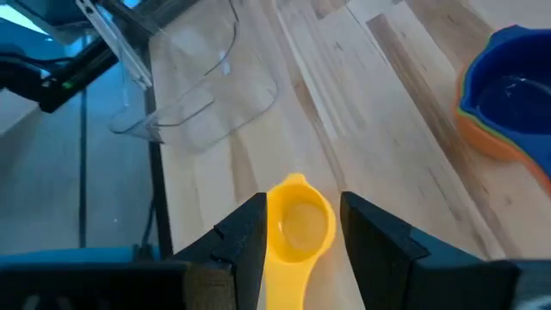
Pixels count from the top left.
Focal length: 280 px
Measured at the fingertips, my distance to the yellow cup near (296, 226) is 175 mm.
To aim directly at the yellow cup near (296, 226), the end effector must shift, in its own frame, down.
